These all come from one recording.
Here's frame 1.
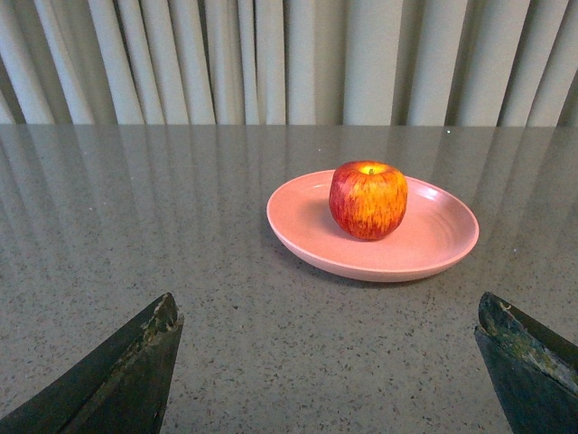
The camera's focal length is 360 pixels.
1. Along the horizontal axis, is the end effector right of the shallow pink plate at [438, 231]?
no
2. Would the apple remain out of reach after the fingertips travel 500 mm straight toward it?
no
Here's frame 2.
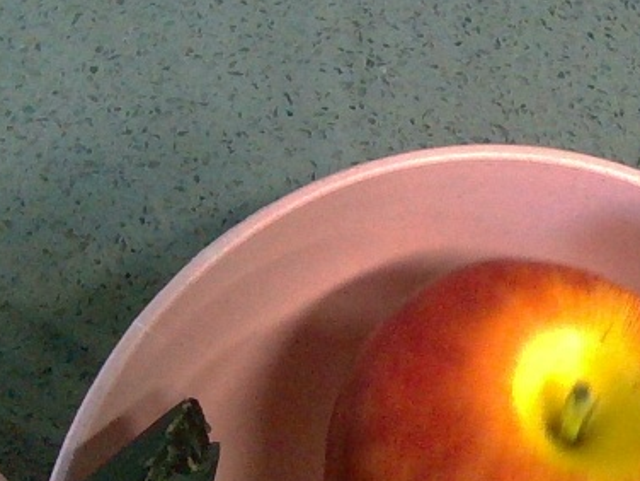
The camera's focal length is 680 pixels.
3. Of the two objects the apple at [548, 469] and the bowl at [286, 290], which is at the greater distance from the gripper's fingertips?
the bowl
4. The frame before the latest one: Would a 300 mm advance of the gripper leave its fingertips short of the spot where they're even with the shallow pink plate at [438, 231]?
no
